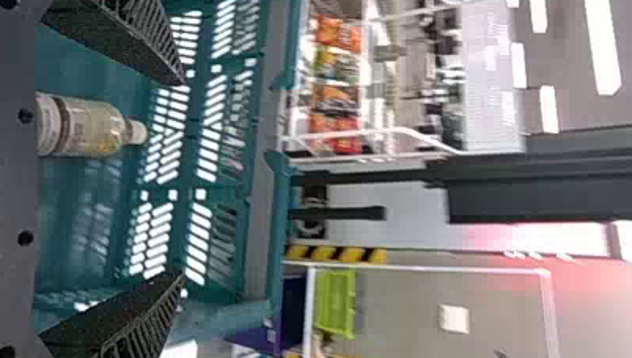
Q1. Tell me if the pale bottle seen at (85, 129) is beyond 0.2 meters from the camera.
A1. yep

Q2. What is the distance between the surface at (390, 319) and the pale bottle seen at (85, 129), measured point to point?
A2. 1.92 meters

Q3. the surface at (624, 266) further than 3 meters from cam
A3. nope

Q4. Depth estimate for the surface at (467, 182), please.
A4. 1.25 meters

Q5. Along the viewing direction, how far away is the surface at (101, 156)?
A5. 0.41 meters

Q6. Along the viewing direction, how far away is the surface at (437, 211)?
A6. 1.97 meters

Q7. Give the depth of the surface at (390, 319) relative to the camera.
A7. 1.95 meters

Q8. If you measured straight from the surface at (374, 124) to the surface at (437, 211) with a ruler, what would you get?
A8. 0.85 meters

